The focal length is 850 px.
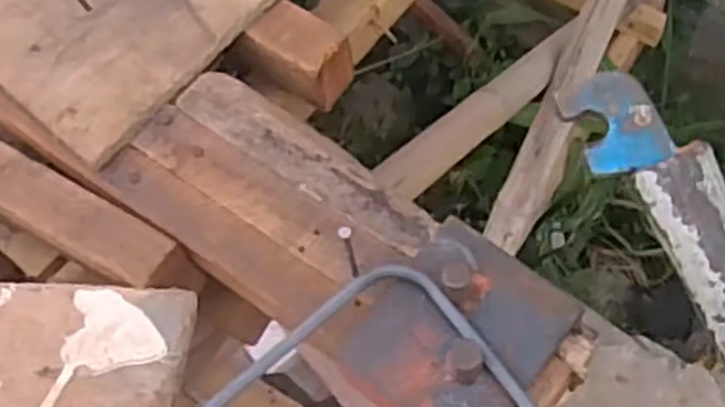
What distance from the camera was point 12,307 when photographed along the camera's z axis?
0.49 metres

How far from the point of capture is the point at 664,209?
1.101 feet

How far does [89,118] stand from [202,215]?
97 millimetres

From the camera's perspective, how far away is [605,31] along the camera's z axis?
111.6 centimetres

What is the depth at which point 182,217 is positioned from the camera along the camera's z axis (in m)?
0.50

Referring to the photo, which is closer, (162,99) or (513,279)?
(513,279)

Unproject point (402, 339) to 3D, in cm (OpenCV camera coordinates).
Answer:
(2.1, 6.9, 44.0)

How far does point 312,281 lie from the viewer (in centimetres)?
47.0

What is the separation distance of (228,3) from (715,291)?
348mm

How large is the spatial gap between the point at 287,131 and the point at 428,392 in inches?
6.83

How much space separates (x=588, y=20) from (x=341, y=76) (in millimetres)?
683

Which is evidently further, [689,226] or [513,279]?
[513,279]

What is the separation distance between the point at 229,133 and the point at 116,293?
109 mm

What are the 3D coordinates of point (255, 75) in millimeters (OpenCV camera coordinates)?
(-69, -85, 566)

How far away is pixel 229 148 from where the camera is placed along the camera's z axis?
0.51 meters

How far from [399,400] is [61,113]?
269 mm

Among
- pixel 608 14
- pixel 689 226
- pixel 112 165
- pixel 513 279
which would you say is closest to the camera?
pixel 689 226

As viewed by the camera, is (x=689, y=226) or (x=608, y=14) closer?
(x=689, y=226)

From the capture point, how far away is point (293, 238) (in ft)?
1.57

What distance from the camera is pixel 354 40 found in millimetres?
620

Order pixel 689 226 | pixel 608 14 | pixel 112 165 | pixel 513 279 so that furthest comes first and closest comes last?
pixel 608 14, pixel 112 165, pixel 513 279, pixel 689 226

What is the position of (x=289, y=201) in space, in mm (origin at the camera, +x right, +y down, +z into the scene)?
(-40, -1, 488)

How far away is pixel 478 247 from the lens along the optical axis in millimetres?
455
